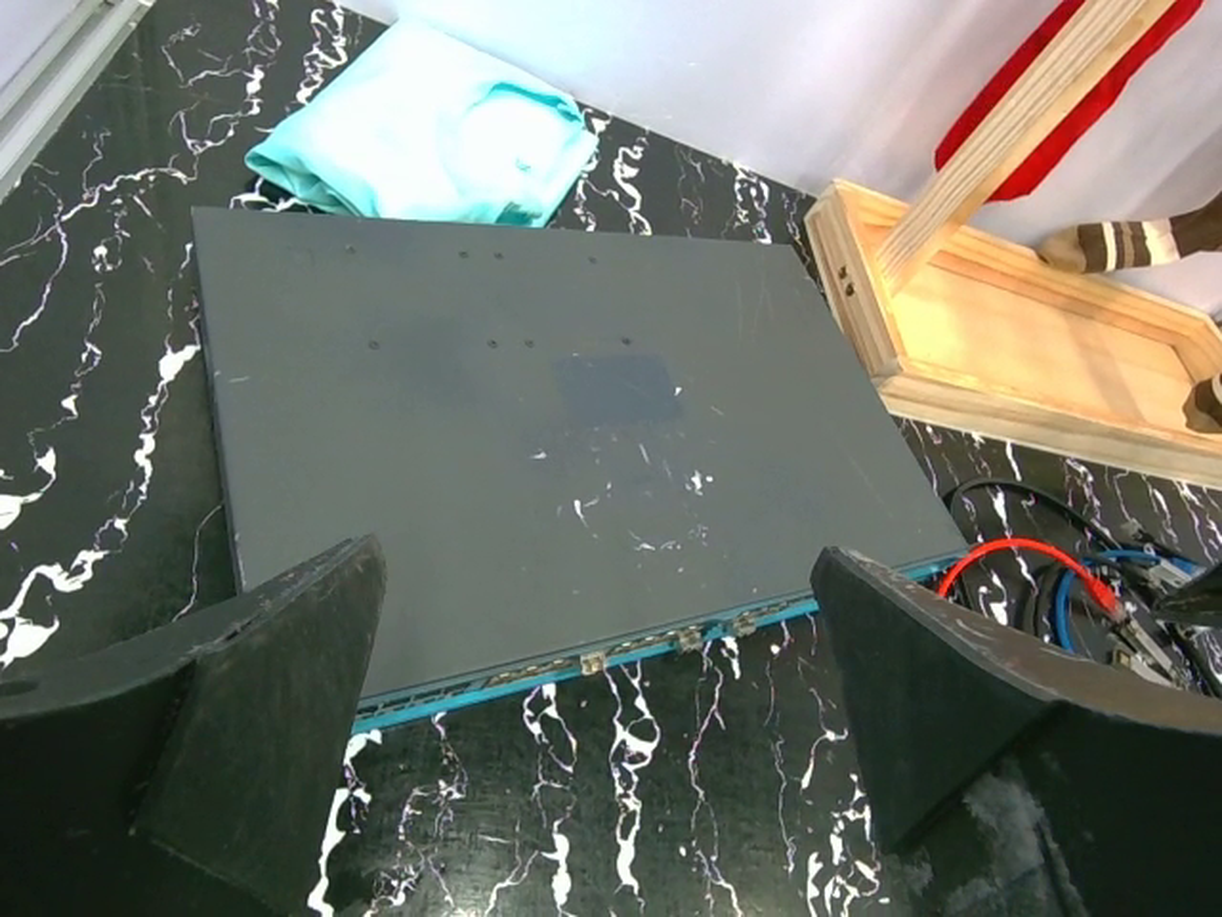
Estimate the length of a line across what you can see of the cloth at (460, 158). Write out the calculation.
Real size ≈ 18.4 cm
Edge pixels: (320, 93), (559, 204)
Size in the image = √((559 - 320)² + (204 - 93)²) = 264 px
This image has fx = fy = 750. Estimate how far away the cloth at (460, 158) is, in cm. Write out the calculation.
Distance = focal length × real size / size in the image = 750 × 18.4 / 264 = 52.3 cm
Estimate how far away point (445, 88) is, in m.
0.580
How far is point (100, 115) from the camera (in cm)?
46.2
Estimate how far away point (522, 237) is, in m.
0.490
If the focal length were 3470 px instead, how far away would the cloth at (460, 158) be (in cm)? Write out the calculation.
Distance = focal length × real size / size in the image = 3470 × 18.4 / 264 = 241.8 cm
